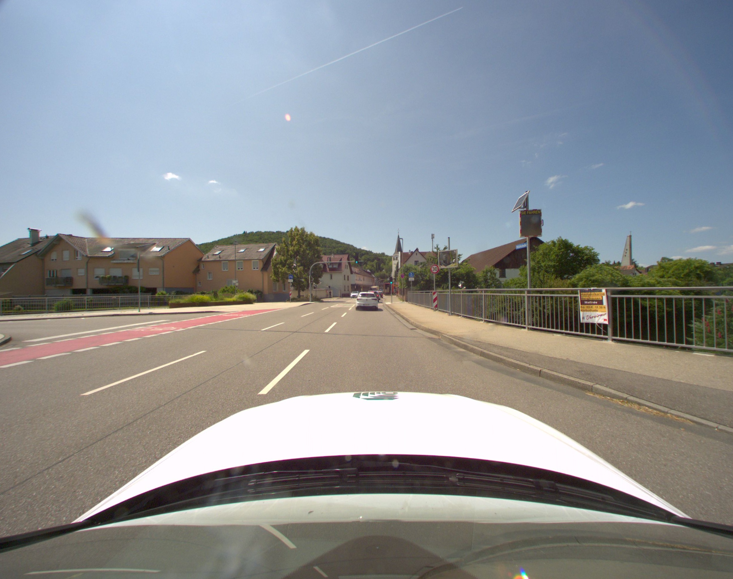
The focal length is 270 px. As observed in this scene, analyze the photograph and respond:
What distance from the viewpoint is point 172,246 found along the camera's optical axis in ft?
135

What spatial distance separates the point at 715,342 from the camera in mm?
6282

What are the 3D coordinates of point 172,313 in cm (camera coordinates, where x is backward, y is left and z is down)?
(-1840, 1337, 170)

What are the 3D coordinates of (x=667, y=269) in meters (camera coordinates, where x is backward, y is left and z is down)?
(-37.32, -40.22, -2.46)

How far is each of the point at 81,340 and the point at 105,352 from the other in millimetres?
3134

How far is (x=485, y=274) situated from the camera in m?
35.8

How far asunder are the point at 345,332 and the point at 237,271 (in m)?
39.1

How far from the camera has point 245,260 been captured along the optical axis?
140 feet

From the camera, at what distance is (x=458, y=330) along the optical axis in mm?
8982

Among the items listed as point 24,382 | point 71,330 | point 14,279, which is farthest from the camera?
point 14,279

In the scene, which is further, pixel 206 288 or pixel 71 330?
pixel 206 288

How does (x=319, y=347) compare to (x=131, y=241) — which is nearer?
(x=319, y=347)

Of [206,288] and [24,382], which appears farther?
[206,288]

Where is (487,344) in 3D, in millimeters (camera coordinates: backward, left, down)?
(-6658, -2806, 1360)

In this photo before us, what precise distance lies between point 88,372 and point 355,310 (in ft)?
52.9

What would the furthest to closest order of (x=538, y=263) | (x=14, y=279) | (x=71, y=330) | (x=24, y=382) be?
(x=14, y=279) > (x=538, y=263) > (x=71, y=330) > (x=24, y=382)

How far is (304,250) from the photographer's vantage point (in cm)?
3830

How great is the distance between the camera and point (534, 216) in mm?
8598

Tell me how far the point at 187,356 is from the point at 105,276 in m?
46.4

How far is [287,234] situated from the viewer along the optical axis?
40.7 metres

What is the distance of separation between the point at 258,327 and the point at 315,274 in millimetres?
30440

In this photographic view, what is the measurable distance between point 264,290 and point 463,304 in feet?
119

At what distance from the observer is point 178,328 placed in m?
11.3
